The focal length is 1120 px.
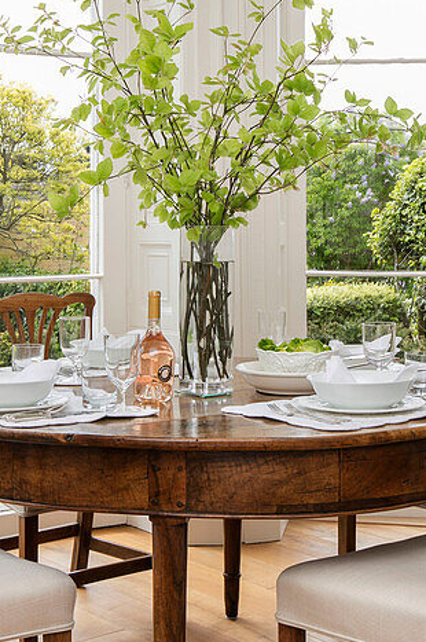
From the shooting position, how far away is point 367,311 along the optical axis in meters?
4.49

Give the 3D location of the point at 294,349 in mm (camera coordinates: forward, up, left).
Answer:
(2714, -67, -197)

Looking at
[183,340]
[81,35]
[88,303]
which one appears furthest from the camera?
[81,35]

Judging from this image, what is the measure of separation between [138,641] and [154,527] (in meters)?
1.26

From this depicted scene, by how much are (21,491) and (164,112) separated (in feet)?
2.79

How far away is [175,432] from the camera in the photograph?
2.10 m

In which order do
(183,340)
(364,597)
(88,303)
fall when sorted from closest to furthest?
(364,597)
(183,340)
(88,303)

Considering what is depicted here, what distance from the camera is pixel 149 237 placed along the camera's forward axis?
439 centimetres

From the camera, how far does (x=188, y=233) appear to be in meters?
2.45

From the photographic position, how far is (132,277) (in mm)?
4452

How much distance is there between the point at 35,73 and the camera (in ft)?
13.7

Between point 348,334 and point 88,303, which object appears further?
point 348,334

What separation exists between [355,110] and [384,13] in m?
0.43

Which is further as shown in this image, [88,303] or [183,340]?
[88,303]

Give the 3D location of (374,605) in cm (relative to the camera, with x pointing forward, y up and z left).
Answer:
(208, -51, -29)

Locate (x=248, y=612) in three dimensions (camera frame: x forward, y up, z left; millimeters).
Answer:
(3502, -882, -107)

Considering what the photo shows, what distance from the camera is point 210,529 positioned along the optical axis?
4240mm

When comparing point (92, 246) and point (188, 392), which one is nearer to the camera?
point (188, 392)

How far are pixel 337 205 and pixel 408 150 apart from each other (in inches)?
14.6

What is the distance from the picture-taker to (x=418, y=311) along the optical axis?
176 inches

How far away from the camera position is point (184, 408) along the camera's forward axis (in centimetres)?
240

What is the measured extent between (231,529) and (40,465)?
1.36 meters

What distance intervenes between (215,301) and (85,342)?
463 millimetres
